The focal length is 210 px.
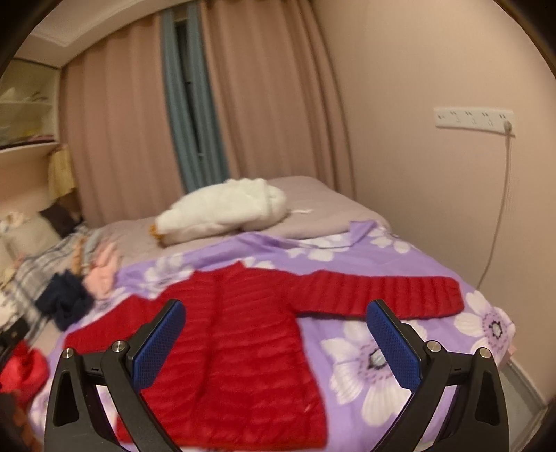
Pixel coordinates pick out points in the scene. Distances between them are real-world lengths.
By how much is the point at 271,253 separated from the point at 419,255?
44.2 cm

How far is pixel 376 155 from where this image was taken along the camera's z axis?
3.586 feet

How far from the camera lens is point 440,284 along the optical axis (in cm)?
37.2

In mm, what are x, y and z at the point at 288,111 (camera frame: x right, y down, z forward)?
(76, -868, 1265)

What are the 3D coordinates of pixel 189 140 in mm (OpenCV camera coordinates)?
(-577, -651, 1218)

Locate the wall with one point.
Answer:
[469, 174]

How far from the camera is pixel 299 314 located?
0.418m

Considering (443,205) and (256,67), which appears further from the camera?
(256,67)

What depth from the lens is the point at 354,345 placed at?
326mm

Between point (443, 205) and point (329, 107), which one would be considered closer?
point (443, 205)

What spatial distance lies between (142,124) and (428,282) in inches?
67.01

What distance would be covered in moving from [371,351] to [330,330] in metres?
0.091

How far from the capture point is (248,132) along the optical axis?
1278 millimetres

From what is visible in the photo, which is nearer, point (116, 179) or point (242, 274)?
point (242, 274)

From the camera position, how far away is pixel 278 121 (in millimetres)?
1285

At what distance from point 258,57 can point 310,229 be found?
1.273 meters

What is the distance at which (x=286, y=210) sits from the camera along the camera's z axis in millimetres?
810

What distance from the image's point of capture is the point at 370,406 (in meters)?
0.223
